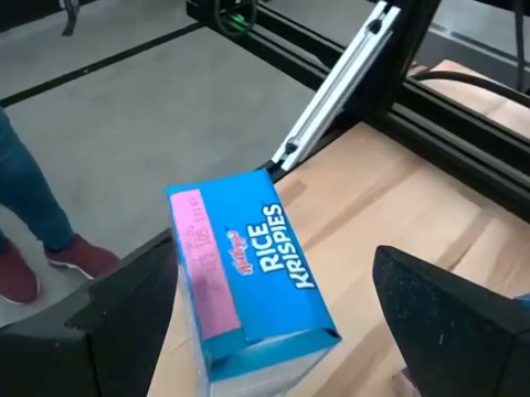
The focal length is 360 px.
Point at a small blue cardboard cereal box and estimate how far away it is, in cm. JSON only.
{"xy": [265, 334], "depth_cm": 9.5}
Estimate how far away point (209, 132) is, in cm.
143.6
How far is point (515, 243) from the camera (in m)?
0.270
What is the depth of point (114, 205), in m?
1.187
